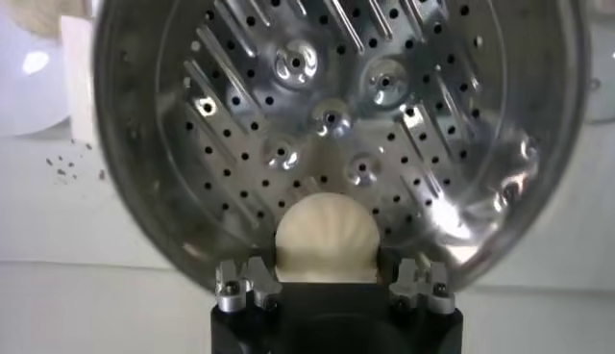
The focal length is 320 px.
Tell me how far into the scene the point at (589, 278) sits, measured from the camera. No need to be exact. 53 cm
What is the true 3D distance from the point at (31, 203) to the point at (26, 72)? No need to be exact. 19 cm
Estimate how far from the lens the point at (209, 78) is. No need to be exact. 25 cm
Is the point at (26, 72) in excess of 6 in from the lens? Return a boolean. True
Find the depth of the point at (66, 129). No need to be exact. 41 cm
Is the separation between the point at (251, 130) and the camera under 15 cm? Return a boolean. False
